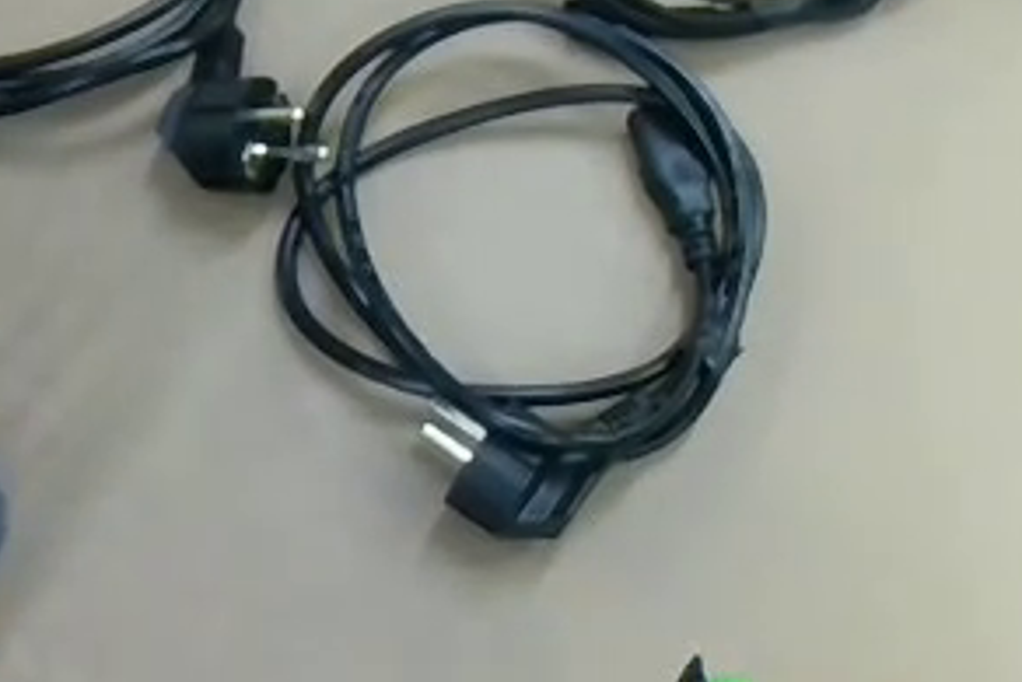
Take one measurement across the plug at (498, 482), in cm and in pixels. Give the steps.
Actual span ≈ 2.5 cm
Edge pixels: (482, 527), (513, 445)
Apparent span = √((513 − 482)² + (527 − 445)²) = 88 px
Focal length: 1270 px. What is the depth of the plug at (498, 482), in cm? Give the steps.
Distance = focal length × actual span ÷ apparent span = 1270 × 2.5 ÷ 88 = 36.1 cm
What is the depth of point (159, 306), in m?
0.395
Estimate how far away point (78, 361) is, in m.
0.388
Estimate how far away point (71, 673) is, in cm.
35.8
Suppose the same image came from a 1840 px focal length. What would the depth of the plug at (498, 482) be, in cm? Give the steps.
Distance = focal length × actual span ÷ apparent span = 1840 × 2.5 ÷ 88 = 52.3 cm
